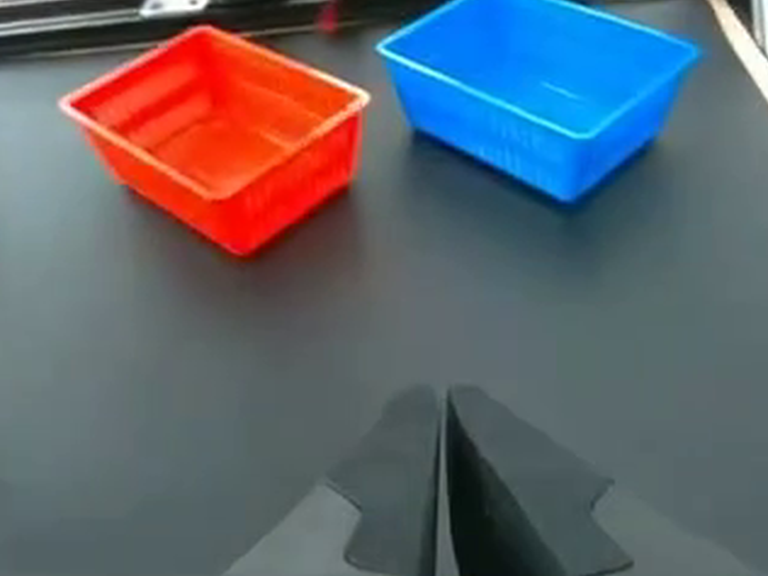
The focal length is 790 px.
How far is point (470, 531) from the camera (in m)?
0.087
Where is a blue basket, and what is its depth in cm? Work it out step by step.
Location: (538, 81)
Edges: (420, 19), (652, 136)
Apparent span = √((652 - 420)² + (136 - 19)²) = 260 px
Physical span ≈ 15.7 cm
Distance from the camera = focal length × physical span / apparent span = 790 × 15.7 / 260 = 47.7 cm
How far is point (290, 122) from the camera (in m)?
0.491
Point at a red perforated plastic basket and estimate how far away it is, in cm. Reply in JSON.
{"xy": [224, 127], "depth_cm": 52.0}
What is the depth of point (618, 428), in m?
0.339
